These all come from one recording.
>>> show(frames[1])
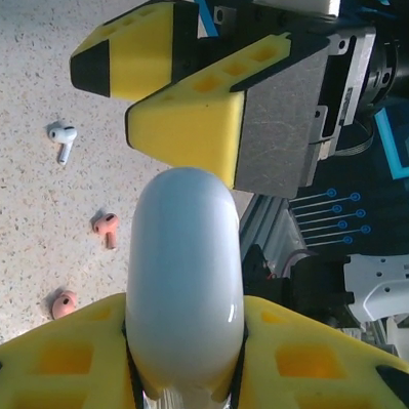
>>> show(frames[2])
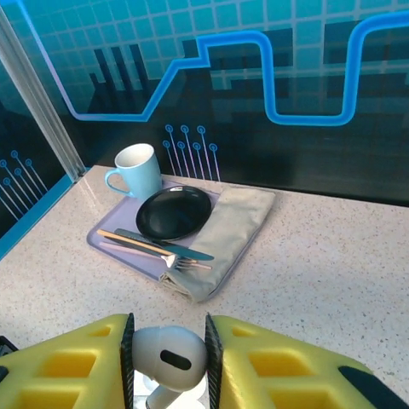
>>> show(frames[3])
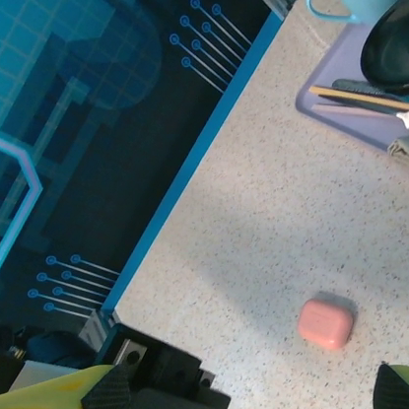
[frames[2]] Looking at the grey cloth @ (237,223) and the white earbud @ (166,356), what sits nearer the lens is the white earbud.
